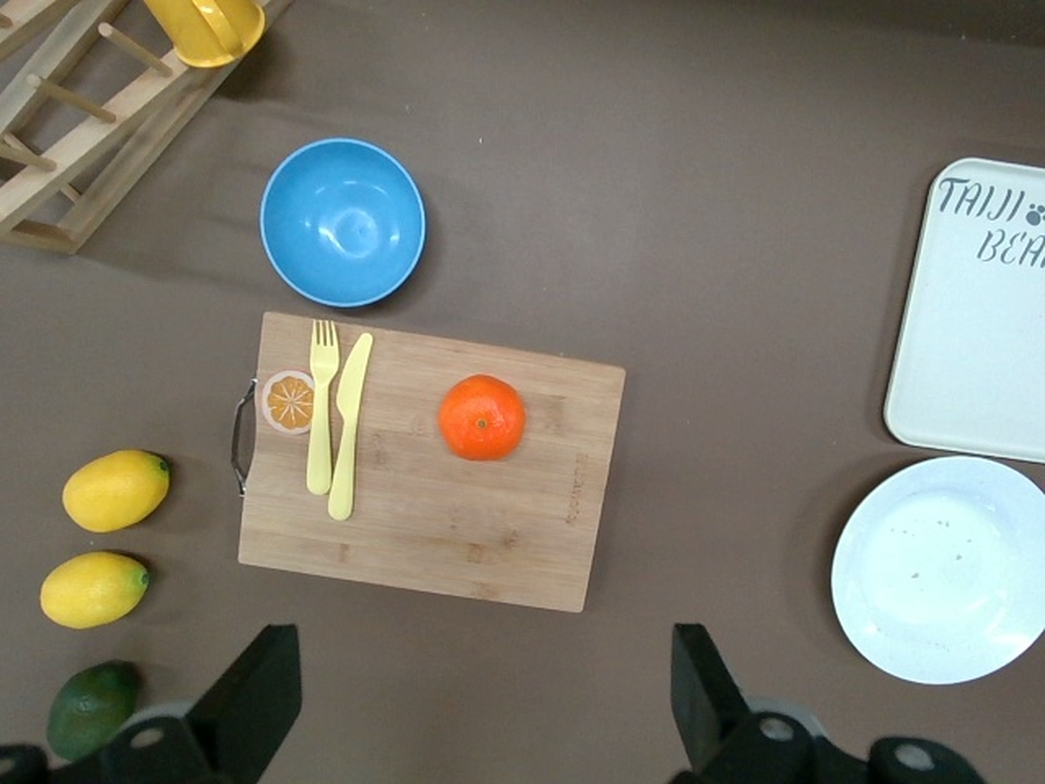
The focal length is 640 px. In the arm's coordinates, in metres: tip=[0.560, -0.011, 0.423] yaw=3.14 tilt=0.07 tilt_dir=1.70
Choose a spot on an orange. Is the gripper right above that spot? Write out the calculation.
Orange: pixel (480, 412)
Going straight down, the gripper lands at: (511, 404)
Offset right in the picture: about -0.025 m
Offset up in the picture: about -0.004 m
Picture right, in the arm's axes = (cos(yaw), sin(yaw)) = (cos(3.14), sin(3.14)) = (-1.000, 0.002)
Picture up, in the arm's axes = (-sin(yaw), cos(yaw)) = (-0.002, -1.000)
Move = offset right * picture right + offset up * picture up = -0.025 * (-1.000, 0.002) + (-0.004) * (-0.002, -1.000) = (0.025, 0.004) m
Target = tip + move = (0.560, -0.011) + (0.025, 0.004) = (0.585, -0.007) m
Length of the move = sqrt(0.025^2 + 0.004^2) = 0.025 m
Lined up (within 0.02 m)? 0.025 >= 0.02, so no
